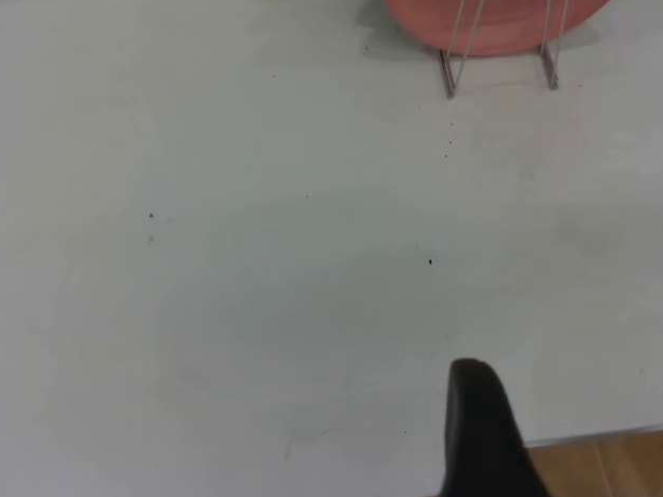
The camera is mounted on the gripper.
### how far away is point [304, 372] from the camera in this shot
17.2 inches

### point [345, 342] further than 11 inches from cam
Yes

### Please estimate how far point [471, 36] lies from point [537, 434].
12.2 inches

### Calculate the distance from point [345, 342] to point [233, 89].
9.5 inches

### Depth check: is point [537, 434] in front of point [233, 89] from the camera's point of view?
Yes

